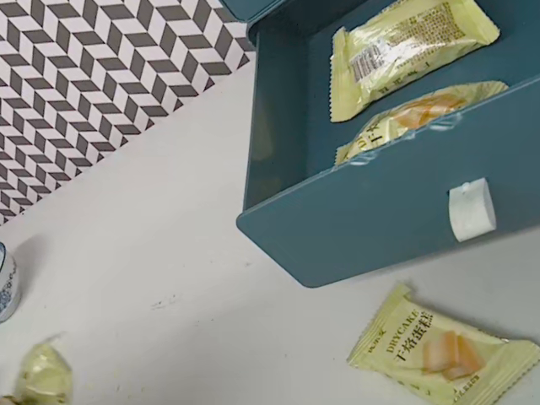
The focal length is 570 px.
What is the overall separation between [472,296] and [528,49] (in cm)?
11.6

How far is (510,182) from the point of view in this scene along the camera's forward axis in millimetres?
276

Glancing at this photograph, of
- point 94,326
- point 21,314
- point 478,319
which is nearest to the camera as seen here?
point 478,319

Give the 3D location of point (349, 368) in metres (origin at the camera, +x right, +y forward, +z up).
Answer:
(0.043, 0.353, -0.091)

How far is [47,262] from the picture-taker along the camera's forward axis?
62.7cm

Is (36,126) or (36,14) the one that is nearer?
(36,14)

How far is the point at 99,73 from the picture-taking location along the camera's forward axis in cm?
68.5

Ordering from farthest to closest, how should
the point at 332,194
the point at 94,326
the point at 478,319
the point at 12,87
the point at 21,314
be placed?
the point at 12,87 → the point at 21,314 → the point at 94,326 → the point at 478,319 → the point at 332,194

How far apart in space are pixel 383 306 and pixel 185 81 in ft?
1.389

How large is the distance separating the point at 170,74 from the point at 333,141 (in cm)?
36.4

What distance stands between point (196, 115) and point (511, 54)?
34.8cm

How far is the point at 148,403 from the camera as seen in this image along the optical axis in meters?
0.409

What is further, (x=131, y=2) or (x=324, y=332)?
(x=131, y=2)

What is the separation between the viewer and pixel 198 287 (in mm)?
456

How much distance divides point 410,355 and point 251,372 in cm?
10.2

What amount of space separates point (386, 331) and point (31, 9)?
1.669 feet

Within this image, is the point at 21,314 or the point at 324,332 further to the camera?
the point at 21,314

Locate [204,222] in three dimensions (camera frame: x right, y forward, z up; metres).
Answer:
(-0.057, 0.505, -0.016)

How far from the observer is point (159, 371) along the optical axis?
422 millimetres

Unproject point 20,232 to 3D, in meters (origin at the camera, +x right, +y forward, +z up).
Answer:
(-0.333, 0.719, -0.034)

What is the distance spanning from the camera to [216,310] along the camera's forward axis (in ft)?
1.416

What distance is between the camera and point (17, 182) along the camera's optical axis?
808 millimetres

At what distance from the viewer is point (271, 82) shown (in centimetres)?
35.9
